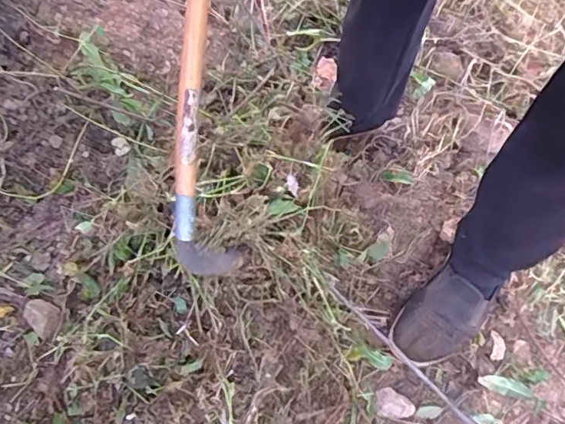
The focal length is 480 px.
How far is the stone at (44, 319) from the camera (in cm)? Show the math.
Edges: (23, 308), (59, 328)
Actual size: about 6.4 cm
Apparent size = sqrt((59 - 23)^2 + (328 - 308)^2) = 41 px
Distance = focal length * actual size / apparent size = 480 * 6.4 / 41 = 74.9 cm
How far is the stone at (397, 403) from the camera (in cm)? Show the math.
Edges: (375, 407), (415, 407)
Actual size: about 5.8 cm
Apparent size = 415 - 375 = 40 px
Distance = focal length * actual size / apparent size = 480 * 5.8 / 40 = 69.6 cm
